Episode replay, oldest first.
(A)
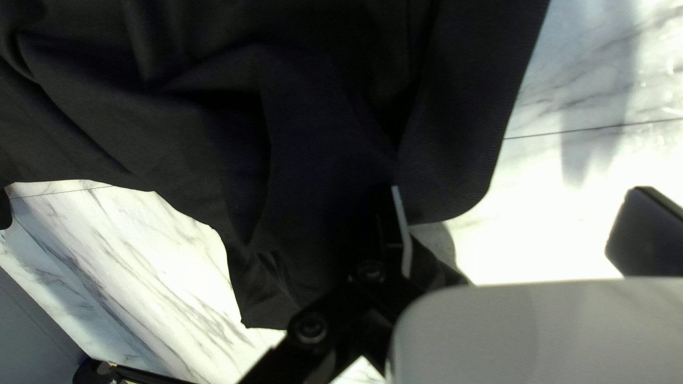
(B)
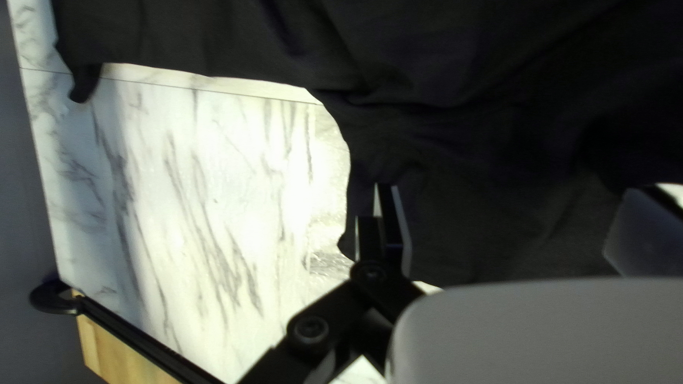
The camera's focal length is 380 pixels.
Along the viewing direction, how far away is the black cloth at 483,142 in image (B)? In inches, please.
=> Roughly 7.8 inches.
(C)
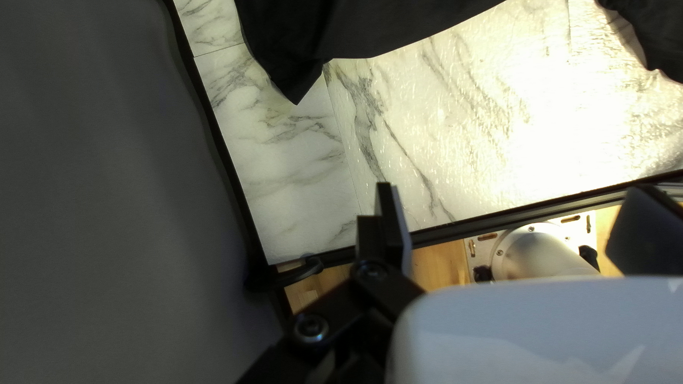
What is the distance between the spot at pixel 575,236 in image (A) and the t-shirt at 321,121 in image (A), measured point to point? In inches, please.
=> approx 5.5 inches
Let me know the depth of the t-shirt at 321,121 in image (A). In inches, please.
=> The depth is 5.6 inches.
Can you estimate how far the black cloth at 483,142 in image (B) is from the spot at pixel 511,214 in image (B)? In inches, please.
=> About 1.6 inches.
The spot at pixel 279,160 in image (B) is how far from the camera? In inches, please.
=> The spot at pixel 279,160 in image (B) sits about 12.2 inches away.
